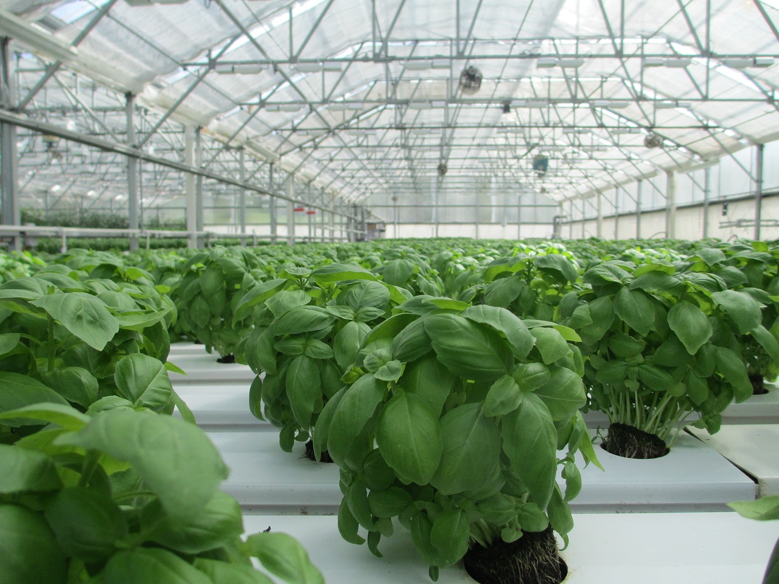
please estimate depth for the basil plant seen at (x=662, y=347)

58.3 centimeters

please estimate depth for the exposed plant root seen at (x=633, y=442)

63.1 centimeters

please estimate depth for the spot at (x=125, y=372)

41.4 centimeters

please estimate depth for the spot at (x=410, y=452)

38.1 centimeters

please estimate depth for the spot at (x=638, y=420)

63.6 centimeters

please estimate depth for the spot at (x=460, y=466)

38.2 centimeters

